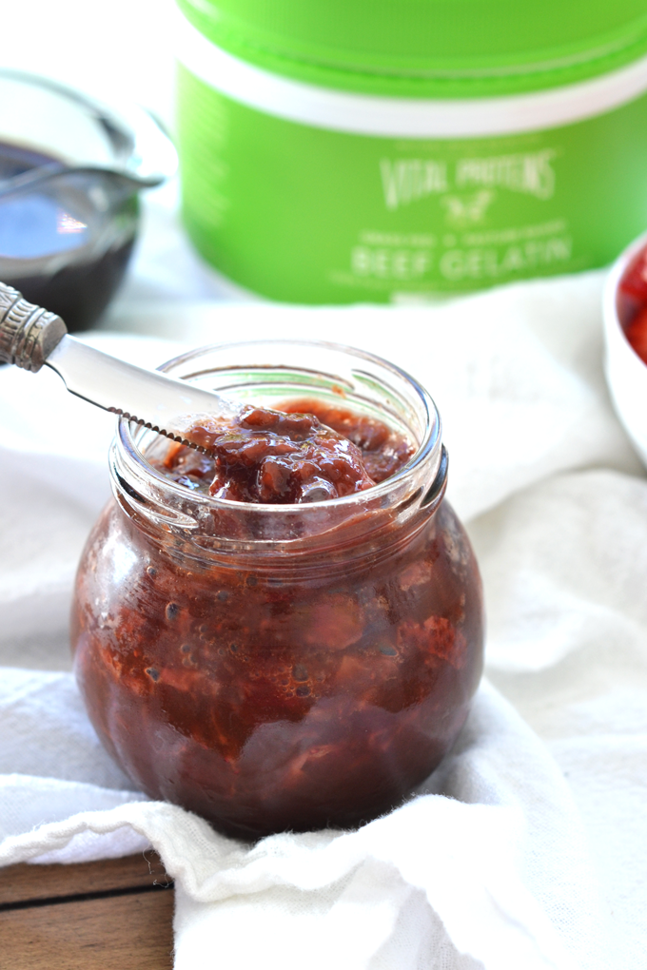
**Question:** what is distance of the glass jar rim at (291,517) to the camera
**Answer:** around 31.3 centimetres

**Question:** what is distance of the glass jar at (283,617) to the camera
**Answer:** around 32.0 centimetres

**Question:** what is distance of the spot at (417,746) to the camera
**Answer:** around 34.0 centimetres

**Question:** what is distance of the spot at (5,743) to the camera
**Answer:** around 37.4 centimetres

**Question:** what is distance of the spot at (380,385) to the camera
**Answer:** around 36.6 centimetres

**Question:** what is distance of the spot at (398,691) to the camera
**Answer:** around 32.8 centimetres

